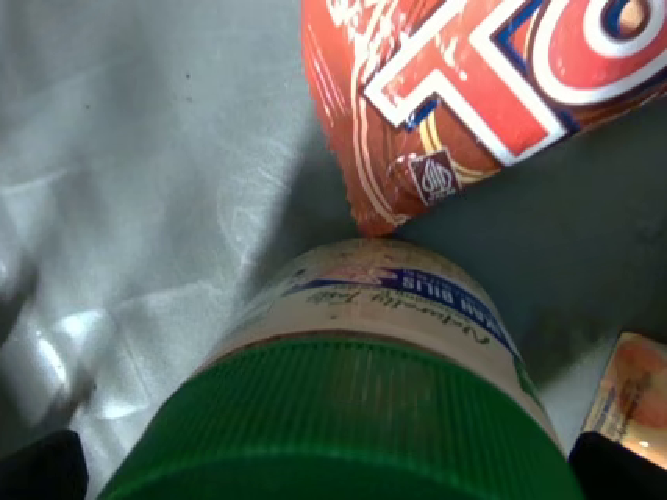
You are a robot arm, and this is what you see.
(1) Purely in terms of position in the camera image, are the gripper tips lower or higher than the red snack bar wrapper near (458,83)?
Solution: The gripper tips are lower in the camera image.
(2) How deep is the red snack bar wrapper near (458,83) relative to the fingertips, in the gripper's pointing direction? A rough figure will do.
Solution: That'd be 0.03 m.
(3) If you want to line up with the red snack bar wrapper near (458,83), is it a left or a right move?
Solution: Looks like right.
